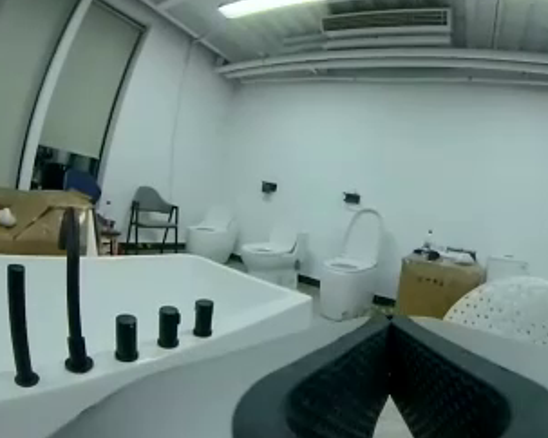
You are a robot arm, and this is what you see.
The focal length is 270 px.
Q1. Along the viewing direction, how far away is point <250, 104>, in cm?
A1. Approximately 394.9 centimeters.

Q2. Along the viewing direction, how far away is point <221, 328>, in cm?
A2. Approximately 80.2 centimeters.

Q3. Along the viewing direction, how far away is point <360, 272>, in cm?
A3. Approximately 227.5 centimeters.

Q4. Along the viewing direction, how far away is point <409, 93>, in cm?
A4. Approximately 251.7 centimeters.

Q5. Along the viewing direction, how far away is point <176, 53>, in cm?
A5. Approximately 334.5 centimeters.

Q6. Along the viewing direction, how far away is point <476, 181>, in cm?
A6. Approximately 210.8 centimeters.

